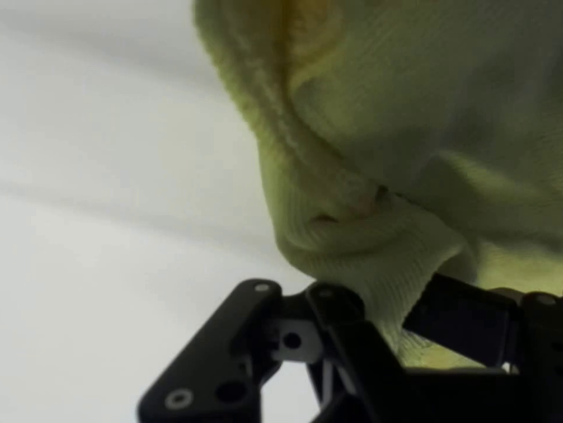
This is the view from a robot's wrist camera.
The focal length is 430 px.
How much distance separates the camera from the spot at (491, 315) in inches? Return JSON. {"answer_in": 4.4}
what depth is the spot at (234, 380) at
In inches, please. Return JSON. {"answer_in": 3.6}
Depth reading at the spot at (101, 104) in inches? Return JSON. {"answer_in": 6.6}
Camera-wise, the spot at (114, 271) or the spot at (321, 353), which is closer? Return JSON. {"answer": "spot at (321, 353)"}
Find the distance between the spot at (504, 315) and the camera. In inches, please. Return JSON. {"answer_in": 4.6}
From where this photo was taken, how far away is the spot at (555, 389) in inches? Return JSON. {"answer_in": 3.0}
